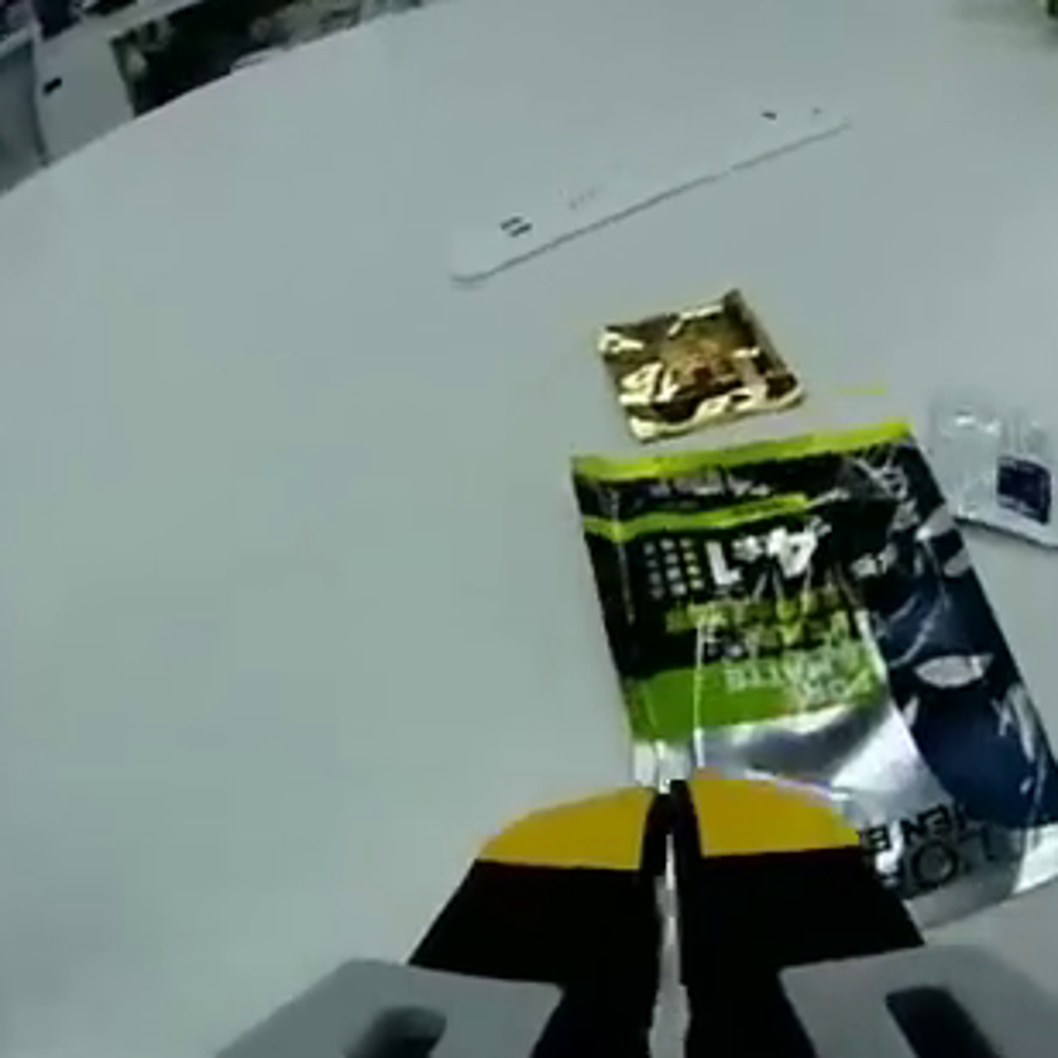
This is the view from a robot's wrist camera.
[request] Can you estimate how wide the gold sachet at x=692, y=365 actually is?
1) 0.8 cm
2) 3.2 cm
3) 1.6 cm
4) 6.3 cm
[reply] 4
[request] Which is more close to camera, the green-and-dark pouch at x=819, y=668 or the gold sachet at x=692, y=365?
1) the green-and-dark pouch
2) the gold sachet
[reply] 1
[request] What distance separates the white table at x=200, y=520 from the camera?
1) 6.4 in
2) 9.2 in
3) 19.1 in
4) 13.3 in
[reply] 2
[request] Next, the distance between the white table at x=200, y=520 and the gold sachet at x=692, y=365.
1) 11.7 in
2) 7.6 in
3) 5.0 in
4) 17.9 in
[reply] 2
